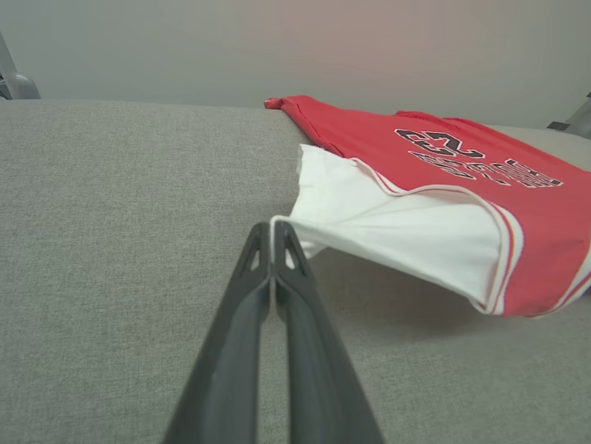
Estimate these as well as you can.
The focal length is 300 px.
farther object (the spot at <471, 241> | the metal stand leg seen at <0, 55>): the metal stand leg seen at <0, 55>
